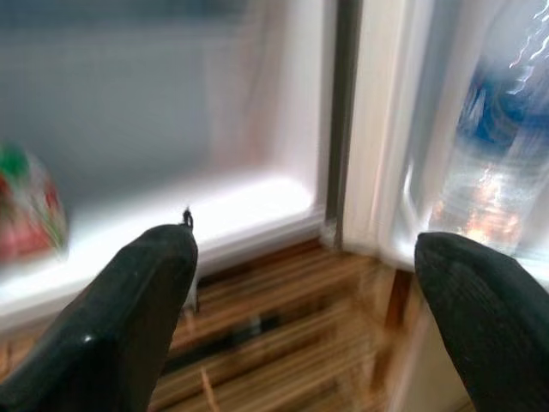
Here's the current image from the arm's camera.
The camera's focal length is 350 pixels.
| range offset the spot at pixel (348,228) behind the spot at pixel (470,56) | 20.2 cm |
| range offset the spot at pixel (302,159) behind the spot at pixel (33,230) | 15.4 cm |
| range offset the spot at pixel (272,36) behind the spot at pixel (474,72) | 22.8 cm |
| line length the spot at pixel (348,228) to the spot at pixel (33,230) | 35.4 cm |
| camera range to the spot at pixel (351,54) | 35.1 cm |
